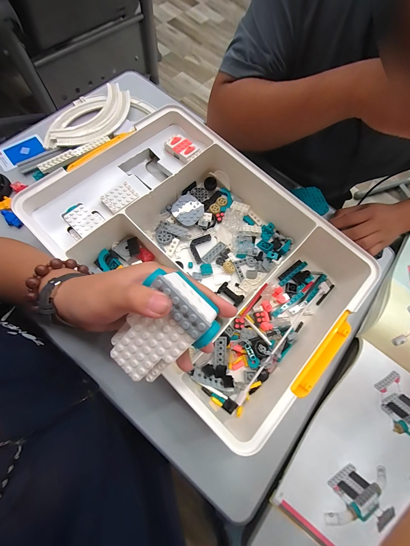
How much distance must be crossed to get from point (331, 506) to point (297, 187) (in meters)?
0.495

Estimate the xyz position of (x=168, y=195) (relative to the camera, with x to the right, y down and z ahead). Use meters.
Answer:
(-0.059, -0.125, 0.365)

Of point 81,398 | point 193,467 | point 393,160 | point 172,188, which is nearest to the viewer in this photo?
point 81,398

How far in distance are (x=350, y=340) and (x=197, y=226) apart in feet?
1.010

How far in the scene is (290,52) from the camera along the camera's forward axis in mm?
351

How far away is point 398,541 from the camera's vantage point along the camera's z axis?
0.635 feet

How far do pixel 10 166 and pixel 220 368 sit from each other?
504mm

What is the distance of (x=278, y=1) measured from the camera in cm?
31.8

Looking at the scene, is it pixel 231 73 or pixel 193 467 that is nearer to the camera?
pixel 193 467

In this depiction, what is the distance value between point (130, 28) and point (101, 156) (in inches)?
44.17

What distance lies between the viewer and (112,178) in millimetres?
361

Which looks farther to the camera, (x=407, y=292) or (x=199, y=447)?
(x=407, y=292)

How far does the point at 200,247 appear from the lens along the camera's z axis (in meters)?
0.380

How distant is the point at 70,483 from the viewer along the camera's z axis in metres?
0.170

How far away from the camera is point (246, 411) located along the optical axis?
0.299 meters

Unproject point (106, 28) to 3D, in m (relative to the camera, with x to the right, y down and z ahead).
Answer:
(-0.398, -0.987, 0.917)

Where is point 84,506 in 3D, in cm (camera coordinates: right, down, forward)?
(-8.7, 16.8, 16.4)

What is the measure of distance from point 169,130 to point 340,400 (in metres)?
0.505

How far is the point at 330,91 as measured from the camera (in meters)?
0.286

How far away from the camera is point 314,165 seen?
20.13 inches

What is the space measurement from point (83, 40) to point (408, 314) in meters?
1.344

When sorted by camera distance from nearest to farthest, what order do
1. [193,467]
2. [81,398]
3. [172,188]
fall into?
[81,398]
[193,467]
[172,188]
